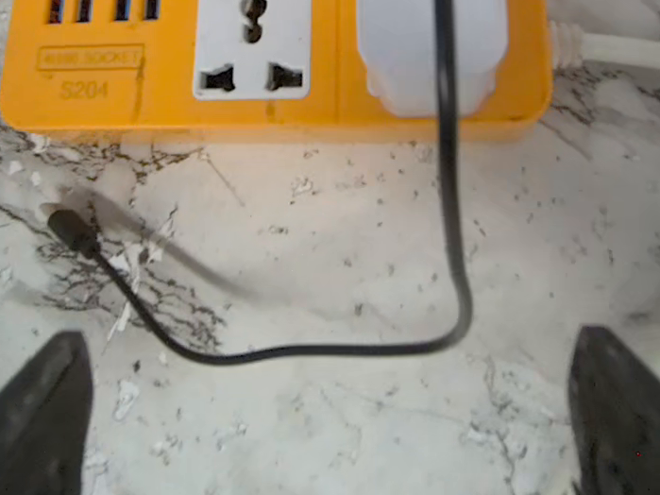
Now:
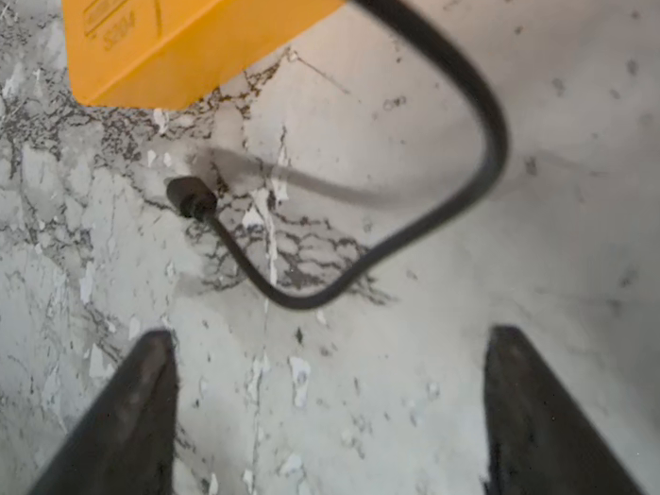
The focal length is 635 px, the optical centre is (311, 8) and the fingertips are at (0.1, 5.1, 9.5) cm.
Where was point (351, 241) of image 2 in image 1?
[209, 312]
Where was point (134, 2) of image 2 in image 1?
[111, 76]
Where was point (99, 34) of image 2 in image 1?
[57, 78]
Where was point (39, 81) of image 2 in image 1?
out of view
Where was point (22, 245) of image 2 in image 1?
out of view
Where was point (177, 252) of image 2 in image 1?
[21, 262]
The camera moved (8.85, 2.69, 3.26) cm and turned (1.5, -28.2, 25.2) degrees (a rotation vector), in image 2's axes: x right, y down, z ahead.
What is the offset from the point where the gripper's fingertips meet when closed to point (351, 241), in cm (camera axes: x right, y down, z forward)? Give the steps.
Match in image 1: (209, 312)
Lens distortion: small
Without the rotation = (209, 312) rotated by (-1.5, 28.2, -25.2) degrees = (686, 307)
Disparity in x = 686 − 351 = 335 px
Pixels from centre = 686 − 311 = 375 px
Depth = (focal length × move right − pixels from centre × move ahead) / disparity = (635 × 8.85 − 375 × 3.26) / 335 = (5619.75 − 1222.5) / 335 = 4397.25 / 335 = 13.1 cm
Right of the camera ≈ 0.8 cm
Down from the camera ≈ 4.5 cm
From the fingertips = (right, down, depth) − fingertips = (0.8, 4.5, 13.1) − (0.1, 5.1, 9.5) = (0.7, -0.6, 3.6) cm
Would the fingertips close on that exact spot? no
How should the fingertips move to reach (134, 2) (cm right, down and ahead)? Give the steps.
Match in image 1: (111, 76)
Lens distortion: small
Without the rotation = (111, 76) rotated by (-1.5, 28.2, -25.2) degrees = (472, 101)
Disparity in x = 472 − 134 = 338 px
Pixels from centre = 472 − 311 = 161 px
Depth = (focal length × move right − pixels from centre × move ahead) / disparity = (635 × 8.85 − 161 × 3.26) / 338 = (5619.75 − 524.86) / 338 = 5094.89 / 338 = 15.1 cm
Right of the camera = (x − centre x) × depth / focal length = (134 − 311) × 15.1 / 635 = -4.2 cm
Down from the camera = (y − centre y) × depth / focal length = (2 − 8) × 15.1 / 635 = -0.1 cm
From the fingertips = (right, down, depth) − fingertips = (-4.2, -0.1, 15.1) − (0.1, 5.1, 9.5) = (-4.3, -5.2, 5.6) cm
Would the fingertips close on that exact spot? no
